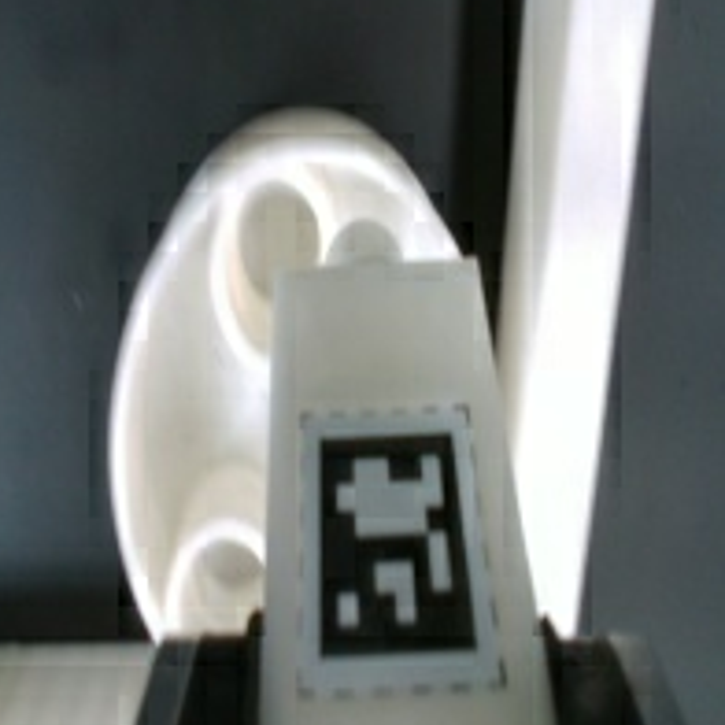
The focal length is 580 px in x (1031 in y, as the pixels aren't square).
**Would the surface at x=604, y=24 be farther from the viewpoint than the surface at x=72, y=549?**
no

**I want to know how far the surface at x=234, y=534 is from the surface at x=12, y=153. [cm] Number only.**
8.4

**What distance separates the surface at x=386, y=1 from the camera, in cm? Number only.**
16.2

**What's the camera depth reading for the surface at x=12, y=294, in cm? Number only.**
16.8

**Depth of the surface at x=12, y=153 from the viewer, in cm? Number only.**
16.0

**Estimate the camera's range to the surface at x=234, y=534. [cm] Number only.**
16.1

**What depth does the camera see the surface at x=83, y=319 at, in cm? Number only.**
17.1

